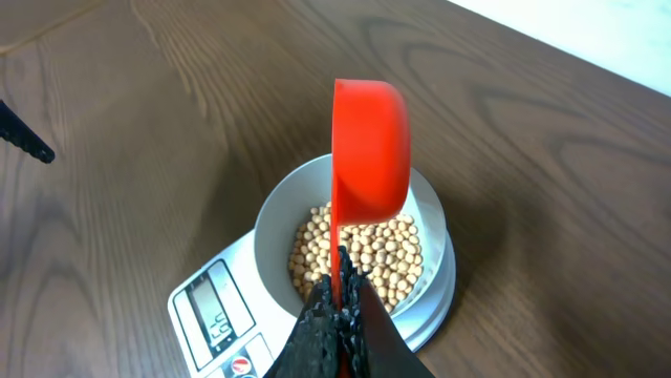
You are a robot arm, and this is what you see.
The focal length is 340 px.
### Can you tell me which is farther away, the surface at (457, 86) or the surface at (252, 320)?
the surface at (457, 86)

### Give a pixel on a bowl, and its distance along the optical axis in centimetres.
(271, 227), 23cm

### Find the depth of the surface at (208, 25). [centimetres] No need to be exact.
about 55cm

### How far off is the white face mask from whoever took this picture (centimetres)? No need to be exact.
I don't see any white face mask in this image.

